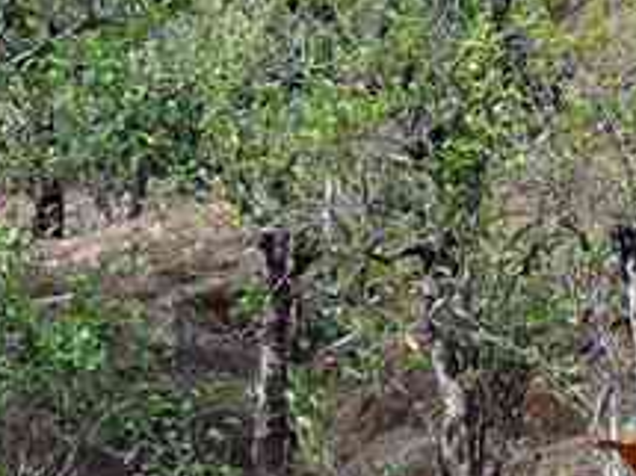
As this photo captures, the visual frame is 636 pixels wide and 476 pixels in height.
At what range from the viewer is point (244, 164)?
10.5 m

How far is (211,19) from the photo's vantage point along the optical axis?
1117 centimetres

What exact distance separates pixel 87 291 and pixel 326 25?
2.35 meters

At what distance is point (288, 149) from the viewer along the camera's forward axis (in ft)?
33.1

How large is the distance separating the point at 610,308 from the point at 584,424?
2350 mm

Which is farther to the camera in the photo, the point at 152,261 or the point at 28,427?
the point at 152,261

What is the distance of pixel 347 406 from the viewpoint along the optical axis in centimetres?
1342

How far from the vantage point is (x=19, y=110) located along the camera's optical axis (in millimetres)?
12673

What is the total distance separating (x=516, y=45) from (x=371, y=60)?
3.22 feet

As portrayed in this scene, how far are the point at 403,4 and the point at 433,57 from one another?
0.44m

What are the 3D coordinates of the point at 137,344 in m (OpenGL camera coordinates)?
(-1.17, -0.69, -12.51)

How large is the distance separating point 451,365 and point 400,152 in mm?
1304

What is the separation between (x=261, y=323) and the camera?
1333cm

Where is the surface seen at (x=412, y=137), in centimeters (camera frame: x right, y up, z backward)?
(50, 53, -1017)

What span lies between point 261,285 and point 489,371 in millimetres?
2239

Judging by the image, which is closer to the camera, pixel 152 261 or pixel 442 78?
pixel 442 78

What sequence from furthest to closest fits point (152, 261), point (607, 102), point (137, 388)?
point (152, 261), point (137, 388), point (607, 102)

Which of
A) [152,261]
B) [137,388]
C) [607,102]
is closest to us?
[607,102]

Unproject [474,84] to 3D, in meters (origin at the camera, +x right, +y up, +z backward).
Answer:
(0.79, 0.78, -9.75)

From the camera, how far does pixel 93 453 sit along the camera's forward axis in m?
13.6

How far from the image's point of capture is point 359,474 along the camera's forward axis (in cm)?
1264

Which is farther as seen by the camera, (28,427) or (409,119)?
(28,427)

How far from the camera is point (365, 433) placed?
43.3 ft
